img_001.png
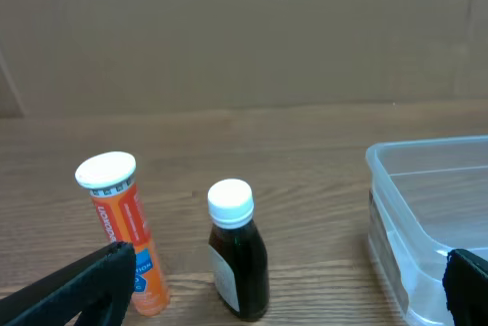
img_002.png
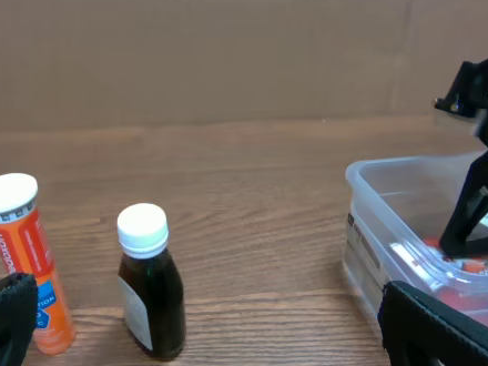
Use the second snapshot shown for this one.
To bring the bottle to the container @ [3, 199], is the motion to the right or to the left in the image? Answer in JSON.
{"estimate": "left"}
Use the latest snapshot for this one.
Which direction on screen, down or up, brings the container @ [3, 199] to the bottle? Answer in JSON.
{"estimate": "down"}
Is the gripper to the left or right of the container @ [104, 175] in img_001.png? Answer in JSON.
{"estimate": "right"}
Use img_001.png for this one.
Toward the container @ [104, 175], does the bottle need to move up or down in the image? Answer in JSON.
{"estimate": "up"}
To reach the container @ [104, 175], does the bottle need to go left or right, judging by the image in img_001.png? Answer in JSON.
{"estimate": "left"}
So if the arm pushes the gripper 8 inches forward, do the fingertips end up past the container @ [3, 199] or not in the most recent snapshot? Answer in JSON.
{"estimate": true}
